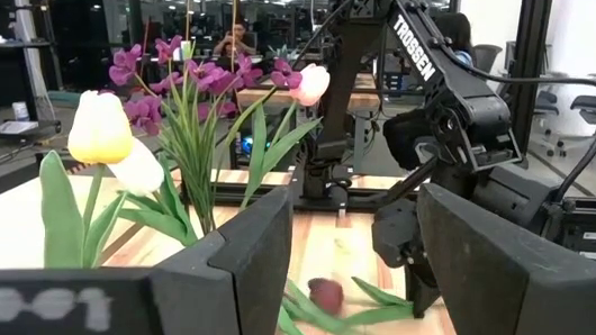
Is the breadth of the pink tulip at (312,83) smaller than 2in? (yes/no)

yes

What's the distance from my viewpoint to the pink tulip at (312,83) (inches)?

approx. 15.7in

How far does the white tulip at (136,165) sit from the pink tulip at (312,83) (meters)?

approx. 0.191m

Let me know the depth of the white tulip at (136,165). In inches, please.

approx. 11.7in

